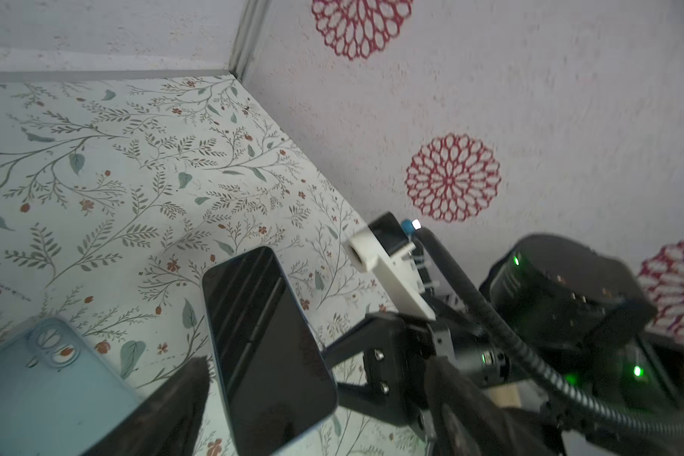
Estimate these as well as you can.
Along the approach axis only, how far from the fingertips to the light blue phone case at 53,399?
Looking down the gripper's axis, the fingertips are behind the light blue phone case at 53,399 by 7 cm.
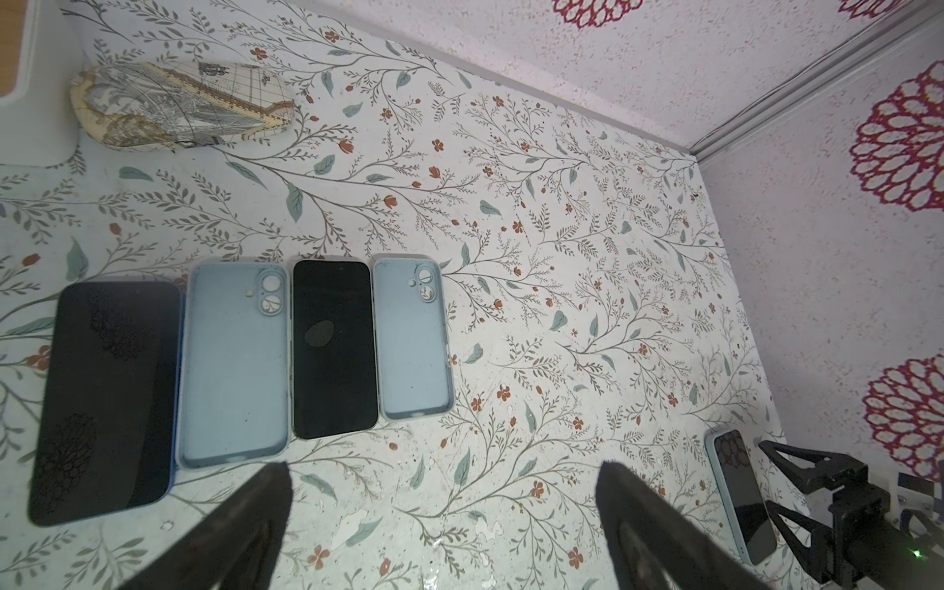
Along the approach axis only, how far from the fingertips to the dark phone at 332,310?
Looking down the gripper's axis, the fingertips are behind the dark phone at 332,310 by 20 cm.
